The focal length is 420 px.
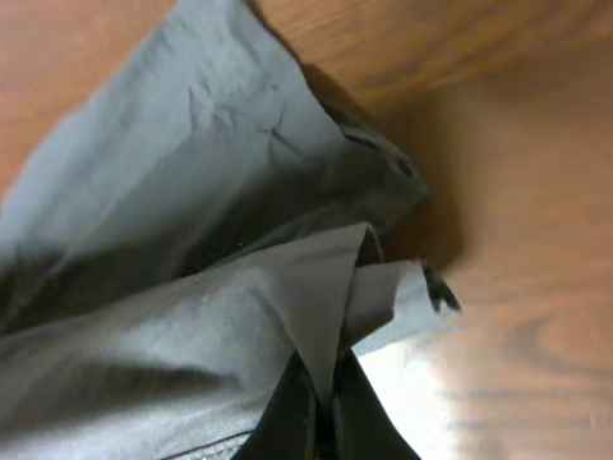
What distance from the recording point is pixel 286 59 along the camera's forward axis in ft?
1.127

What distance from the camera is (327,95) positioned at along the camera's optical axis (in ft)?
1.097

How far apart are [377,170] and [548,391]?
0.653 ft

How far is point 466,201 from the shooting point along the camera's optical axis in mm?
301

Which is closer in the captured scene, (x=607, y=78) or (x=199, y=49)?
(x=607, y=78)

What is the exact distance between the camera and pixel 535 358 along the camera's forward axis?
0.286 metres

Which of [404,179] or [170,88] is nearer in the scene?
[404,179]

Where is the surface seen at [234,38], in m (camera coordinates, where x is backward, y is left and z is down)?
(-0.360, 0.062, -0.166)

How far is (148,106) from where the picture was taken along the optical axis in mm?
387

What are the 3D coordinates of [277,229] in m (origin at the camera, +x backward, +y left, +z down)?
(-0.340, 0.023, -0.001)

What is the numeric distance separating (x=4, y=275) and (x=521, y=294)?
1.595 feet

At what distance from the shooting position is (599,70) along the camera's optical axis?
0.274m

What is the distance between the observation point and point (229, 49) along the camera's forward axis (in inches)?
14.22

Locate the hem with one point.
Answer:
[337, 294]

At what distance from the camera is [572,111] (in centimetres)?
27.9

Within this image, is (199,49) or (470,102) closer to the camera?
(470,102)

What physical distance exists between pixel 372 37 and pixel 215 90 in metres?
0.141

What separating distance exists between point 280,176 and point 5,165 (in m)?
0.314
